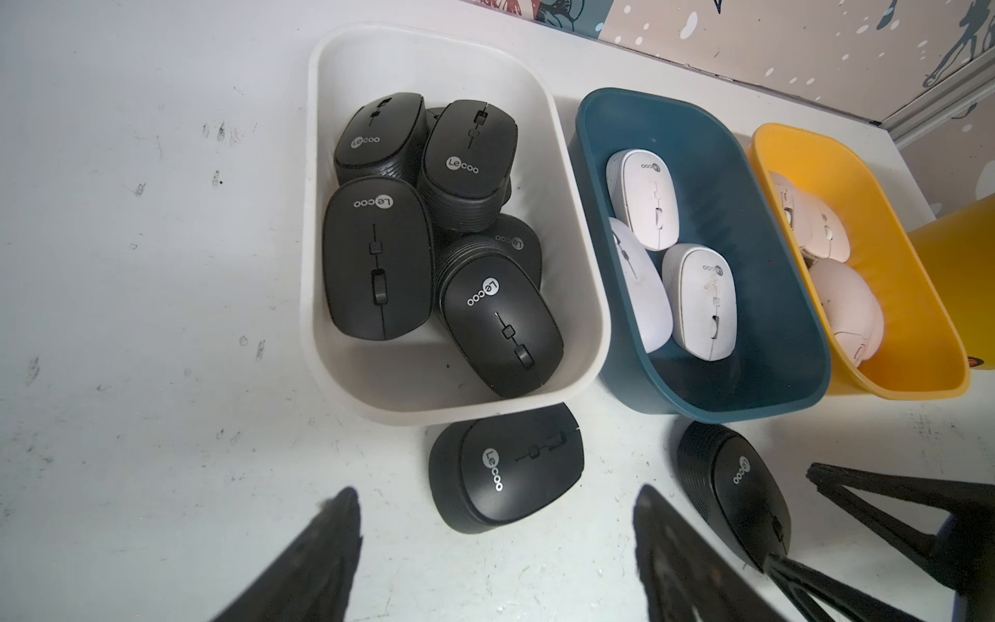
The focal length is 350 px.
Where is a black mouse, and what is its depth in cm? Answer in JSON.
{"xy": [506, 463], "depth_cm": 19.3}
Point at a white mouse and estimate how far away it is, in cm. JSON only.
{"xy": [640, 184], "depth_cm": 30.5}
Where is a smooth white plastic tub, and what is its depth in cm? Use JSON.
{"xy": [409, 372], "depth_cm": 22.3}
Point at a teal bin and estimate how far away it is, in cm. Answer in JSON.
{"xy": [772, 379], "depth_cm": 26.5}
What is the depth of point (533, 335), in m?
0.21
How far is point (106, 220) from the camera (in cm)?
20.8
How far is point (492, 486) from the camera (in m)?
0.19
